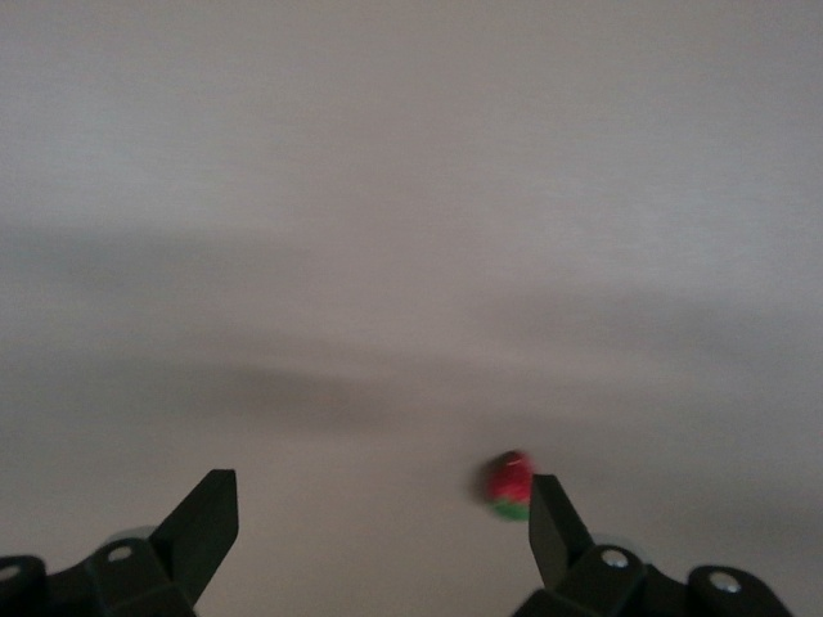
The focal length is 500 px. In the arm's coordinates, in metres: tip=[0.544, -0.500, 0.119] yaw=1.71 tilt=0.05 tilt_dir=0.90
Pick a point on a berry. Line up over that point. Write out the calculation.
Berry: pixel (511, 486)
Where the gripper would land: (389, 398)
Gap right in the image ~ 0.067 m
Gap up in the image ~ -0.051 m
Image right, in the arm's axes = (cos(yaw), sin(yaw)) = (cos(1.71), sin(1.71)) = (-0.139, 0.990)
Image up, in the arm's axes = (-sin(yaw), cos(yaw)) = (-0.990, -0.139)
Move = gap right * image right + gap up * image up = 0.067 * (-0.139, 0.990) + (-0.051) * (-0.990, -0.139) = (0.041, 0.073) m
Target = tip + move = (0.544, -0.500) + (0.041, 0.073) = (0.585, -0.427) m
Length of the move = sqrt(0.041**2 + 0.073**2) = 0.084 m
Lined up to begin with (within 0.02 m)? 0.084 >= 0.02, so no
